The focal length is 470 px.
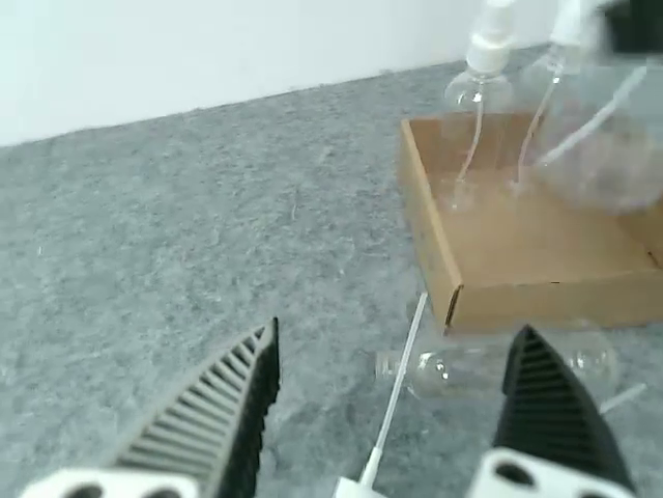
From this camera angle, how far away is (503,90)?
1.010ft

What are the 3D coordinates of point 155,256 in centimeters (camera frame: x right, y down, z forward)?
(-13.5, 0.3, 36.1)

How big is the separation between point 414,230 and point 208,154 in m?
0.220

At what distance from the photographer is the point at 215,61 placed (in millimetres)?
491

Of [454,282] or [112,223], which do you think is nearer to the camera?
[454,282]

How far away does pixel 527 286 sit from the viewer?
0.254 metres

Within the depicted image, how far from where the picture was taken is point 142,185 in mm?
422

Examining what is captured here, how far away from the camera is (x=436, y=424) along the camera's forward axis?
25.8 centimetres

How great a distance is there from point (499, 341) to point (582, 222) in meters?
0.141

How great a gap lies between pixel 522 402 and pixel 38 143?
526 mm

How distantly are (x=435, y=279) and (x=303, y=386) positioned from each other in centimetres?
10.5

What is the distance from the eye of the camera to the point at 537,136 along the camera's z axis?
0.359m

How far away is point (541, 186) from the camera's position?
1.262ft

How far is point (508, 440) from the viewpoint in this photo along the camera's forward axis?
85mm

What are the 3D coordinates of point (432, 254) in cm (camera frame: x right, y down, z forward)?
(6.5, 0.1, 29.6)

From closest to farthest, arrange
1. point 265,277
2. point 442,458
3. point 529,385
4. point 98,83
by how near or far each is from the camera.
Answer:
point 529,385 < point 442,458 < point 265,277 < point 98,83

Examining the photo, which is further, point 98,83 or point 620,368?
point 98,83

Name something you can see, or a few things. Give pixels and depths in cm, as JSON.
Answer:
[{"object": "loose bottle", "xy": [447, 371], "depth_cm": 27.5}, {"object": "cardboard box", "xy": [431, 239], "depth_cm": 29.6}, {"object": "white wall", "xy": [207, 52], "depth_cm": 48.2}]
